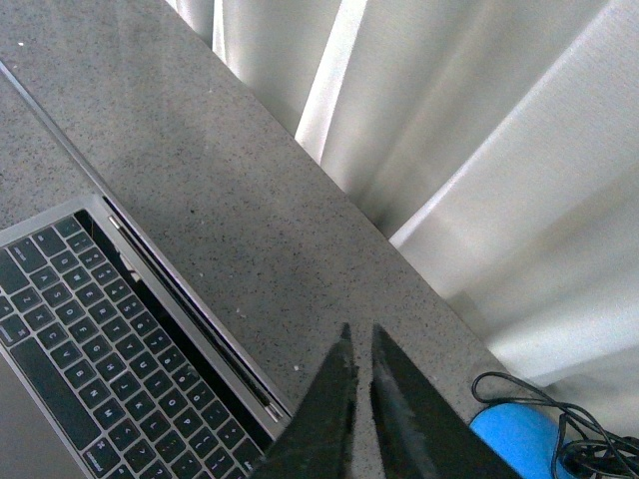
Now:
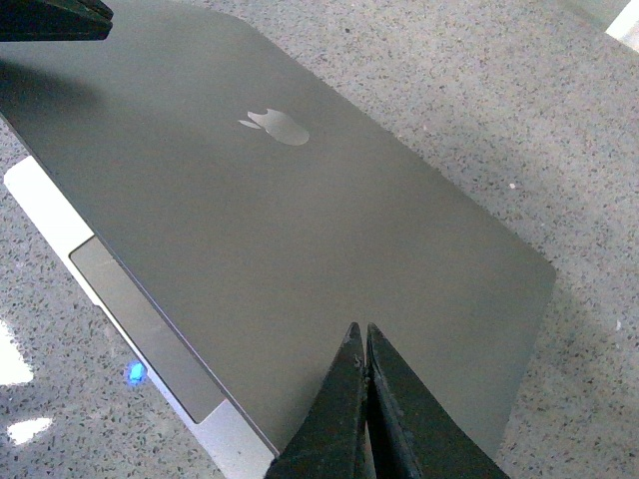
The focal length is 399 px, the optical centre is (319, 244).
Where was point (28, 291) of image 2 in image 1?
out of view
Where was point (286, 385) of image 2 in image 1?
out of view
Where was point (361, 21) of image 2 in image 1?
[206, 204]
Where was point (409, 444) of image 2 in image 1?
on the gripper
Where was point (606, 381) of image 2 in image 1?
out of view
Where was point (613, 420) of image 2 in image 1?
out of view
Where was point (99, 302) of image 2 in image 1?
out of view
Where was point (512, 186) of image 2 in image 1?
[295, 369]
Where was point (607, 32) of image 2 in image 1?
[389, 241]
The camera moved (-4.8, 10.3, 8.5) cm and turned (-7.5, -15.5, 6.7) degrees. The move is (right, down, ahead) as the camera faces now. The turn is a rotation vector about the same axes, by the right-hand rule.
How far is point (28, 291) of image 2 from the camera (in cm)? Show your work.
Same point in image 1: out of view, so can't triangulate
Depth ≈ 24.7 cm
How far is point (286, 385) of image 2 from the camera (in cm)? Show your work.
Same point in image 1: out of view, so can't triangulate
Depth ≈ 11.1 cm
